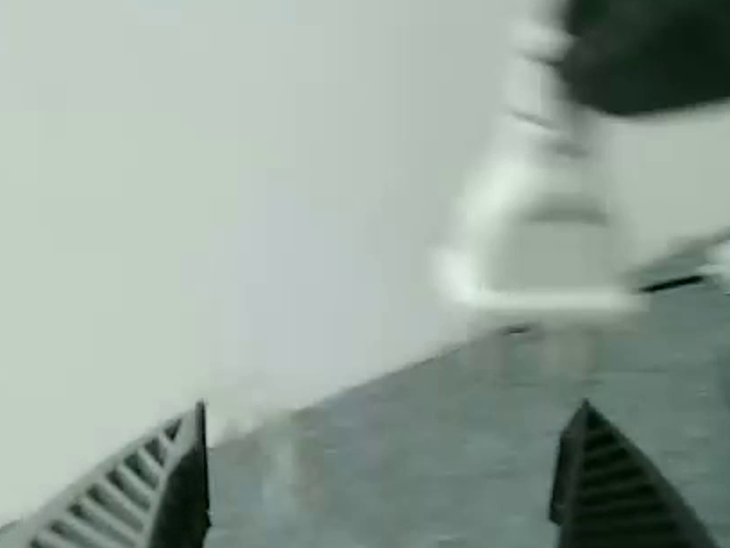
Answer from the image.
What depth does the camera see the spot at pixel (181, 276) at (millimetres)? 480 mm
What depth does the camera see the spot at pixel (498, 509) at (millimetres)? 396 mm
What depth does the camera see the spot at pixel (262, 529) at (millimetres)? 426 mm
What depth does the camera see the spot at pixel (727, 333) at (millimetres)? 492 mm
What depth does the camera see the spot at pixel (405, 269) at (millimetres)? 529 mm
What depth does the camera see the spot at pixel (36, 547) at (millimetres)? 91 mm
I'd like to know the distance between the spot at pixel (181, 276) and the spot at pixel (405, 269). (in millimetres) 145 mm
